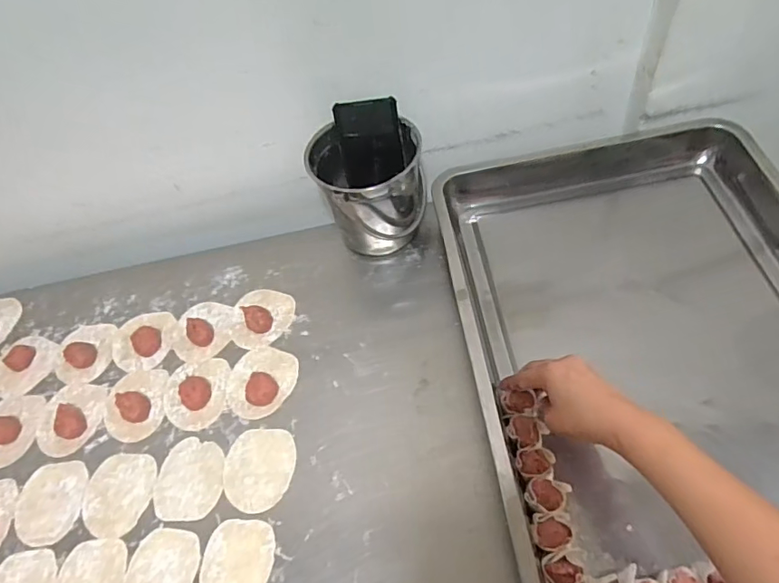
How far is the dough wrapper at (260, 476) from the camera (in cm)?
54.5
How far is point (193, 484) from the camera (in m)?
0.553
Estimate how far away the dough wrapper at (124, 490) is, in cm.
55.8
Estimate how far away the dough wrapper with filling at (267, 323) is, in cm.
64.9
